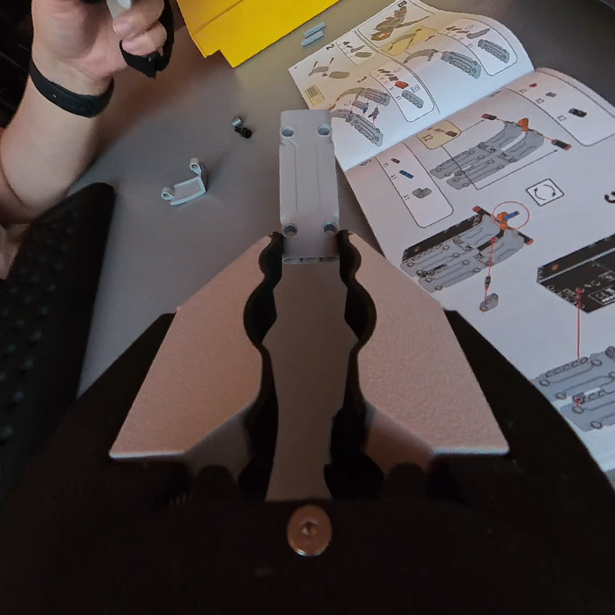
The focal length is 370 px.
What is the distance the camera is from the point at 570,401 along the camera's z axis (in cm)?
12.9

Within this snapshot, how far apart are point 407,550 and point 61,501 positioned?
5.1cm

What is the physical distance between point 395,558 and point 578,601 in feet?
0.070

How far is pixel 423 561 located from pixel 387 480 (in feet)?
0.041

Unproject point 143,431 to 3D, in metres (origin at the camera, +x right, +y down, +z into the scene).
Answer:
(-0.029, 0.021, 0.070)

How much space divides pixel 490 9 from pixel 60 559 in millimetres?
352

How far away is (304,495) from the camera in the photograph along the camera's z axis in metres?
0.158

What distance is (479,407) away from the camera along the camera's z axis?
2.85 inches

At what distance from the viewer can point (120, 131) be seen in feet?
1.449

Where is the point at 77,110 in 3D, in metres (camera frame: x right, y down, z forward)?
(-0.214, -0.187, 0.335)

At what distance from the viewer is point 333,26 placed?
0.337 metres

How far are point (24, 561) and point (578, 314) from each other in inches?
6.52

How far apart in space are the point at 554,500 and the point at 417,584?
0.088 feet

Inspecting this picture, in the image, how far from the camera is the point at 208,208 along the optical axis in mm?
282

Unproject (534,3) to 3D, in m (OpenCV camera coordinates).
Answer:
(0.152, -0.204, 0.226)

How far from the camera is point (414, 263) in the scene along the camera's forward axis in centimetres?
17.7

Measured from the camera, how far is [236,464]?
7.7 centimetres

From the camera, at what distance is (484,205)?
6.77 inches
